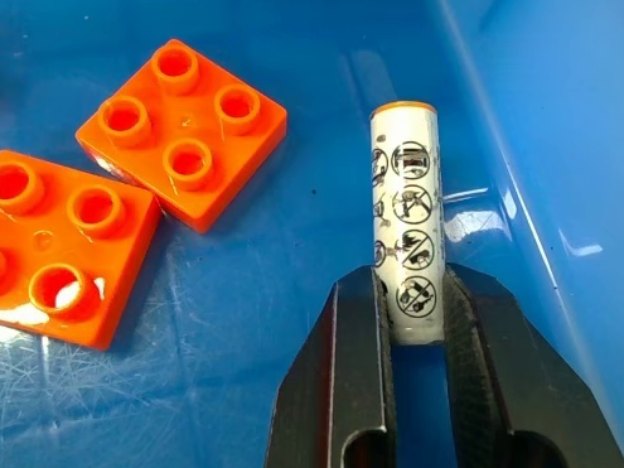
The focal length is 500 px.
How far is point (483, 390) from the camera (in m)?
0.07
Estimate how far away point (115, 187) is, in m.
0.10
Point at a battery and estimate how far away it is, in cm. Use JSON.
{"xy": [407, 196], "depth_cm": 9.8}
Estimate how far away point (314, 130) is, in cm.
12.1
